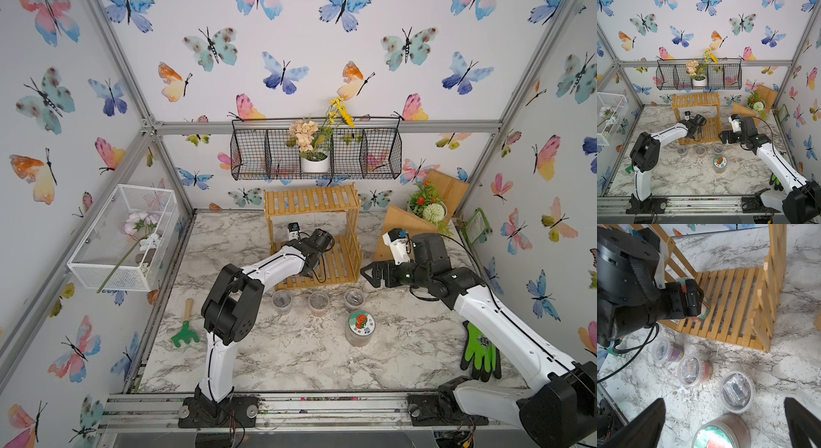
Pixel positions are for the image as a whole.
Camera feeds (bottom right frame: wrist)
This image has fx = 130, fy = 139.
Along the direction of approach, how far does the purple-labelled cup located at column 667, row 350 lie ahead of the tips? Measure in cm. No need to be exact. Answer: Approximately 22cm.
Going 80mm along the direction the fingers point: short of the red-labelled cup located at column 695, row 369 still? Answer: yes
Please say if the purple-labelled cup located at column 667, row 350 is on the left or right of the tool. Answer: Should be left.
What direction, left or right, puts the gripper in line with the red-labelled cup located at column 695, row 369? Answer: The answer is left.
